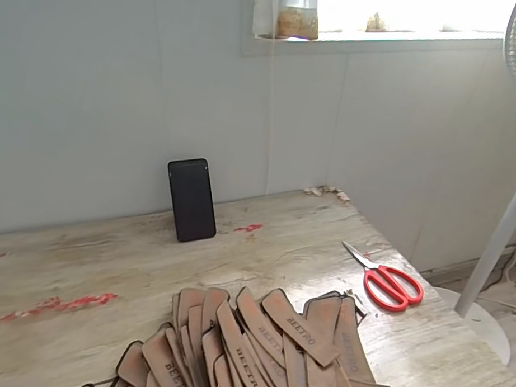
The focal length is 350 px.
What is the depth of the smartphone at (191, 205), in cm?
74.1
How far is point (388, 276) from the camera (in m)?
0.675
